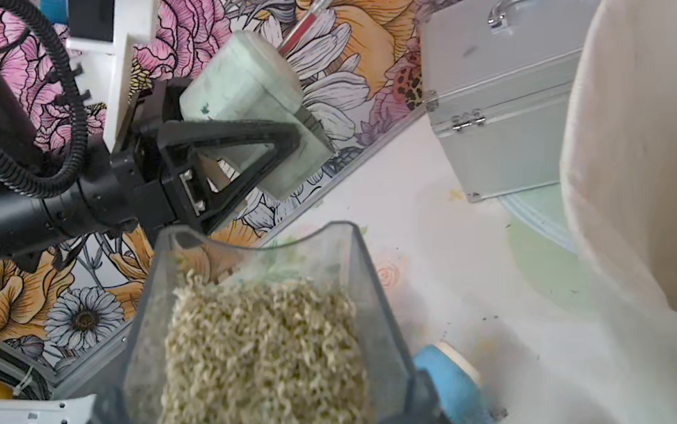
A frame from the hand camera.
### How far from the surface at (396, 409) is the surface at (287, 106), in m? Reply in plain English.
The segment joining the surface at (287, 106) and the surface at (396, 409) has a length of 0.195 m.

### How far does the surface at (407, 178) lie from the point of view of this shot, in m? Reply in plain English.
From the viewpoint of this photo, the surface at (407, 178) is 0.676 m away.

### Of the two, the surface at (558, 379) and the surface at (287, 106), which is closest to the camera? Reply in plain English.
Out of the surface at (558, 379) and the surface at (287, 106), closest to the camera is the surface at (287, 106).

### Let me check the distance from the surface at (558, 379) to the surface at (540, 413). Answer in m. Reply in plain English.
Going straight from the surface at (558, 379) to the surface at (540, 413) covers 0.033 m.

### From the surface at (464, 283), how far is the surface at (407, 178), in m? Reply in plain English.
distance from the surface at (464, 283) to the surface at (407, 178) is roughly 0.176 m

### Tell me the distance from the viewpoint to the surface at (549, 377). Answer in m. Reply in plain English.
The camera is separated from the surface at (549, 377) by 0.464 m.

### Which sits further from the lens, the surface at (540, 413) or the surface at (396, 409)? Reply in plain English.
In terms of distance to the camera, between the surface at (396, 409) and the surface at (540, 413) the larger belongs to the surface at (540, 413).

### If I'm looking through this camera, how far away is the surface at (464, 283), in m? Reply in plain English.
The distance between the lens and the surface at (464, 283) is 0.550 m.

